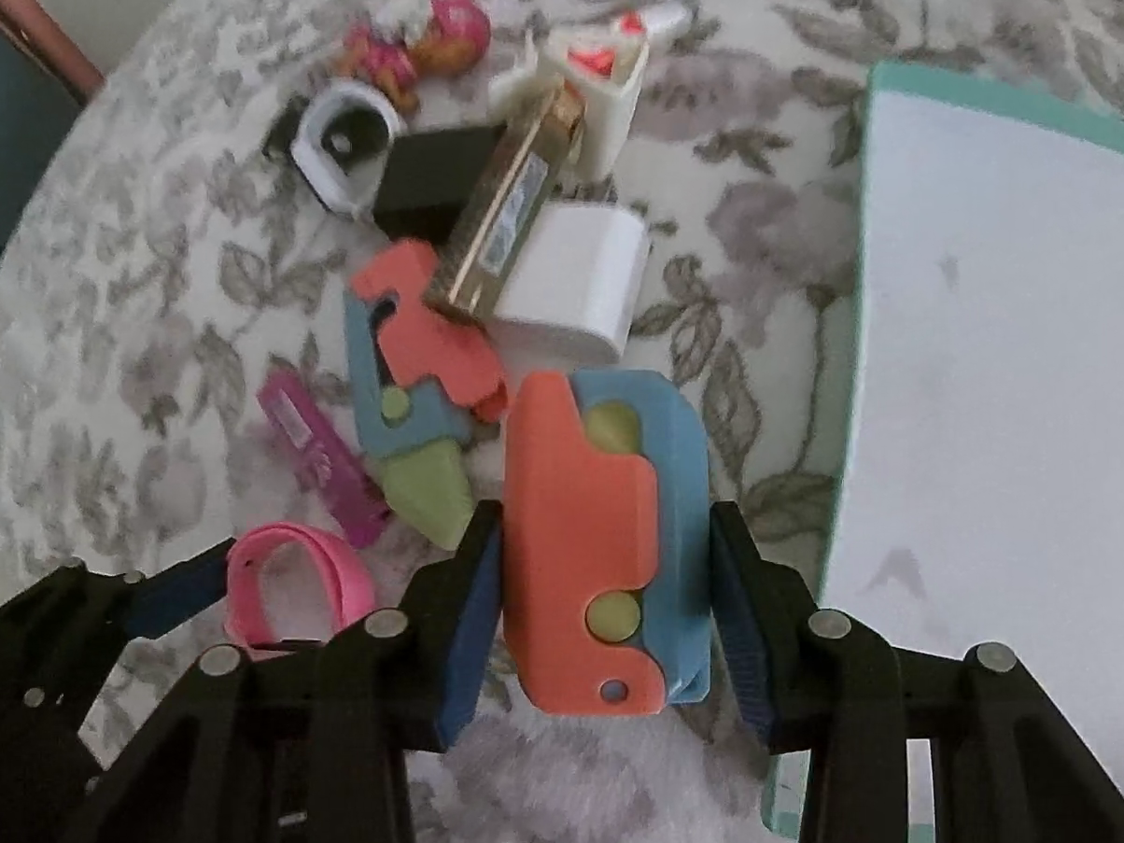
How far from the camera would you say the toy at 608,455 is, in centimetres?
Approximately 11.0 cm.
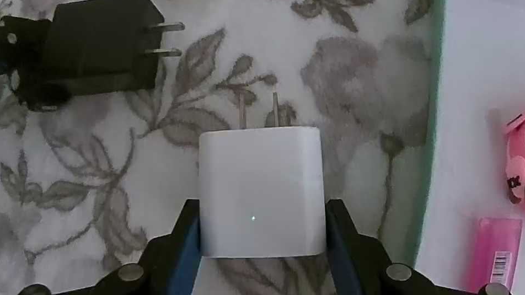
How far from the camera would you say the white charger block at 261,184 is, in centimetres?
Approximately 10.6 cm.
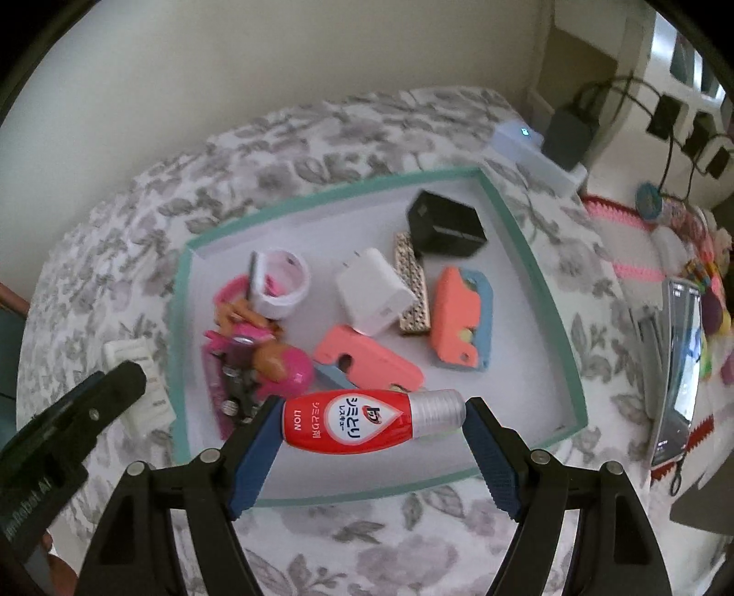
How far from the camera would you say the white charger block at 375,296 is, in centimetres?
Approximately 17.3 cm.
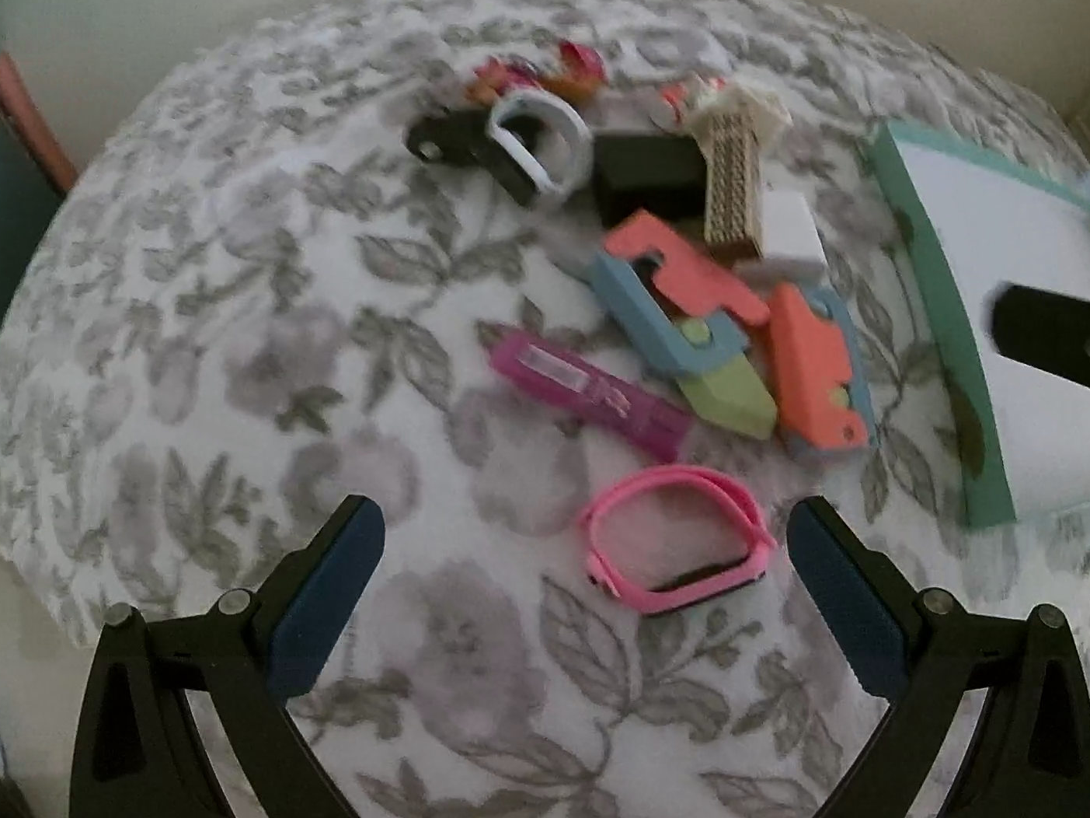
How far from the camera would you say the floral cloth is, in centimetres?
Approximately 20.5 cm.
